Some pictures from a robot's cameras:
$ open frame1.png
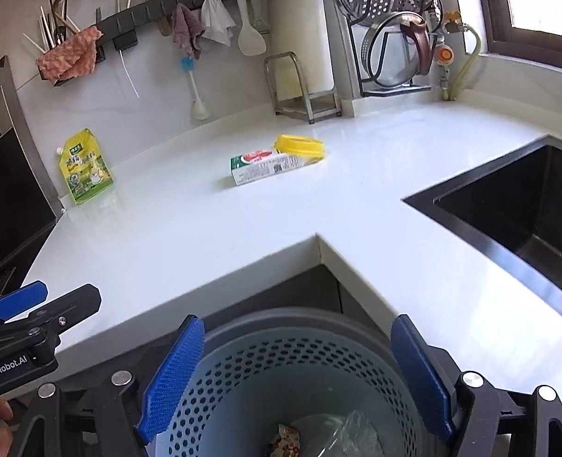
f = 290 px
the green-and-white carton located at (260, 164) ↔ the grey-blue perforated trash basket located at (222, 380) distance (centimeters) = 28
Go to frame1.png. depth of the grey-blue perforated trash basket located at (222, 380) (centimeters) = 29
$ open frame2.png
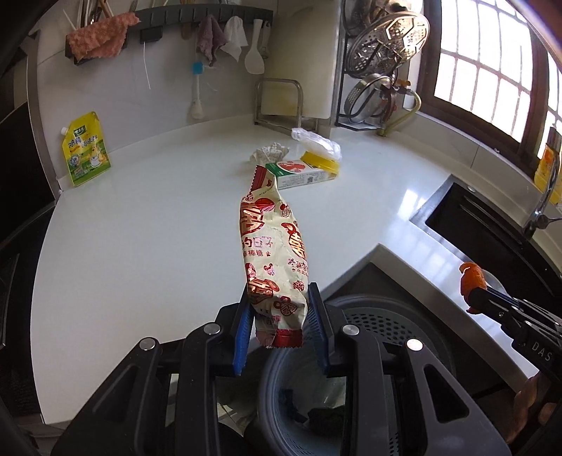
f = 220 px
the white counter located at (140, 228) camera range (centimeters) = 26
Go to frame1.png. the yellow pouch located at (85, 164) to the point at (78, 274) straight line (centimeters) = 45
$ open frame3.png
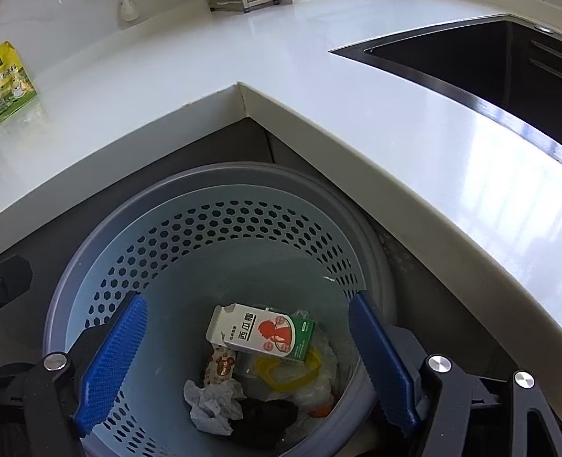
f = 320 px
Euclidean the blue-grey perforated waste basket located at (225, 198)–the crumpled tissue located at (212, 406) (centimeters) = 23
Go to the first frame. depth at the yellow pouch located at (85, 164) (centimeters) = 63
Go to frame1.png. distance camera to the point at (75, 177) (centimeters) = 62
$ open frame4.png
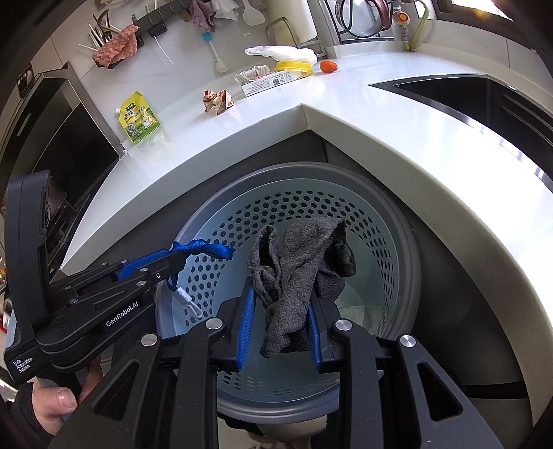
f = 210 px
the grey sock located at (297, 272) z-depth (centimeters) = 11
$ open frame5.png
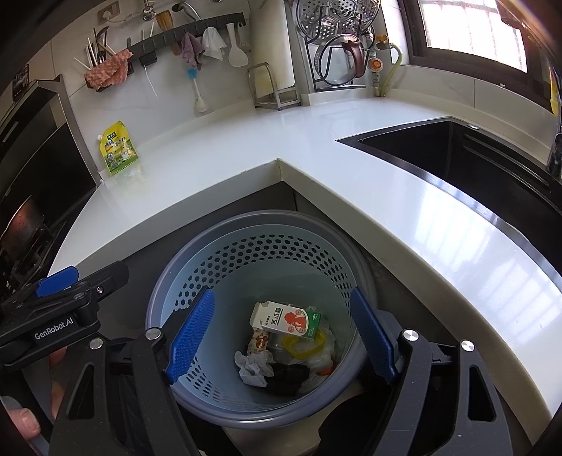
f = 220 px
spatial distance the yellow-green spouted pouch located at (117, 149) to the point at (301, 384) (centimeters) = 90
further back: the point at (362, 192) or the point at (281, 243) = point at (281, 243)
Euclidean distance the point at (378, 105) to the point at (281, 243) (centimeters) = 51
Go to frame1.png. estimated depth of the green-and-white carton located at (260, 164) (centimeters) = 39
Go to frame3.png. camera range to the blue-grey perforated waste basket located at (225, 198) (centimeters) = 30
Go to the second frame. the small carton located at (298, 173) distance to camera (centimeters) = 34
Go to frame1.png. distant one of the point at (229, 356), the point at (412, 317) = point at (229, 356)
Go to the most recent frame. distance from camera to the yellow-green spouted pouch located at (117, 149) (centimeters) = 57
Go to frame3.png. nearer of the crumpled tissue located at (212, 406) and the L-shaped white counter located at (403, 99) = L-shaped white counter
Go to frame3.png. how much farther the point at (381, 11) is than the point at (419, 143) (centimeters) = 23
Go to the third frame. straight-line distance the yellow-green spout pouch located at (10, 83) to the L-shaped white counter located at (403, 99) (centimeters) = 83
